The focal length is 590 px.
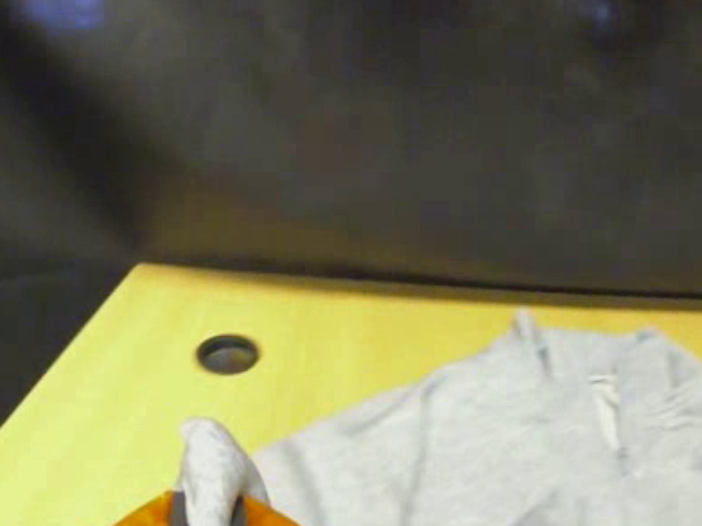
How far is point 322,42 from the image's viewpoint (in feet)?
1.295

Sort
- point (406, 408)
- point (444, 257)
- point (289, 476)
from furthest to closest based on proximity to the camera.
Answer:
point (444, 257), point (406, 408), point (289, 476)

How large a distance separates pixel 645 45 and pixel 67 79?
1.530ft

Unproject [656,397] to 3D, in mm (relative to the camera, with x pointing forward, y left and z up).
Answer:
(376, -233, -110)

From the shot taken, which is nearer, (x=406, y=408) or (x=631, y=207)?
(x=406, y=408)

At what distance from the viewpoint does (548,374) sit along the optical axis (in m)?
0.406

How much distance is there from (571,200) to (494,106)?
11.4 cm

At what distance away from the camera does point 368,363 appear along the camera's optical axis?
17.47 inches

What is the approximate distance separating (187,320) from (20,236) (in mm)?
185

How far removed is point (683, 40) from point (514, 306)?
30.6 centimetres

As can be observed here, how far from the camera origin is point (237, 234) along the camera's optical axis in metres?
0.516

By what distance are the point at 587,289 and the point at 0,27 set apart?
573 mm

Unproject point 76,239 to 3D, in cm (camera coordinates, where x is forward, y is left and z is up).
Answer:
(49.4, 25.6, 2.5)

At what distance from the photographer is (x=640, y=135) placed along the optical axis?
1.409 ft

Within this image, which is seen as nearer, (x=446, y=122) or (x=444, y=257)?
(x=446, y=122)

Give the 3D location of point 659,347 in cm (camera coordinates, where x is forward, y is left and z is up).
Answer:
(41.7, -25.6, -7.6)

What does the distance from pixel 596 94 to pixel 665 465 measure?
311 millimetres

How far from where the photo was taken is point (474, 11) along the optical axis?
0.378 m

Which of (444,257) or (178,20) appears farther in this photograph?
(444,257)

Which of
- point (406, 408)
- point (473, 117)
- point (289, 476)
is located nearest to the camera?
point (289, 476)

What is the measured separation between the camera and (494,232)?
19.40 inches

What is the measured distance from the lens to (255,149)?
45.5cm

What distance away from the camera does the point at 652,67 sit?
15.56 inches
